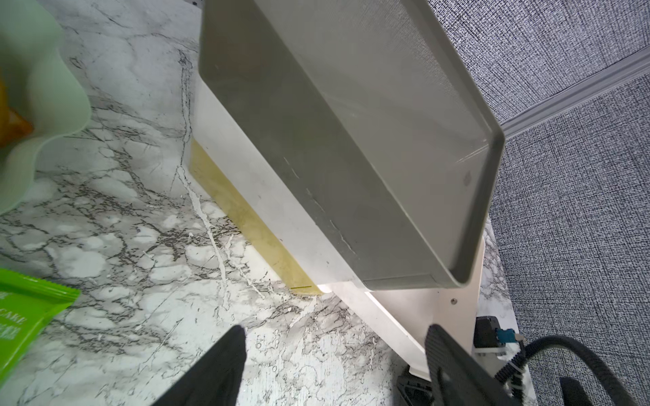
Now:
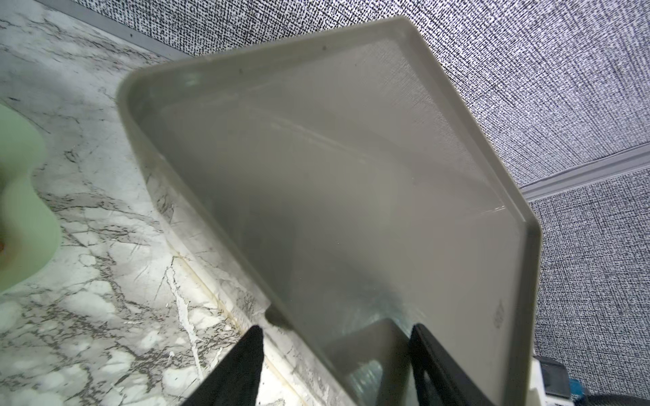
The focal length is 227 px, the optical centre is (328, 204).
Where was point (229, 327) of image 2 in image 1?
[236, 220]
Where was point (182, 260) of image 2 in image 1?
[190, 161]
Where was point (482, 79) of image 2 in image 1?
[449, 9]
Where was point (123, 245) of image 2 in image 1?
[136, 143]
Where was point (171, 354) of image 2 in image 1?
[190, 234]
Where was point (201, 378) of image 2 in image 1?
[218, 255]
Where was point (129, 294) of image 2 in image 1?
[147, 184]
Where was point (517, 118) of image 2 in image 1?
[482, 52]
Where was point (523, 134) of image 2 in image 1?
[488, 70]
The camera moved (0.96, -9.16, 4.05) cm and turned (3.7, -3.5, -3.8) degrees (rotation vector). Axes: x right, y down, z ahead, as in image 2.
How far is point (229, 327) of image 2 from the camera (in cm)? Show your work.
Same point in image 1: (236, 220)
Lens distortion: small, but non-square pixels can throw off triangulation
Depth by eye: about 23.5 cm
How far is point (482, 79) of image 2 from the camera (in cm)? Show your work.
Same point in image 1: (449, 9)
Lens distortion: small, but non-square pixels can throw off triangulation
Depth by eye: about 36.7 cm
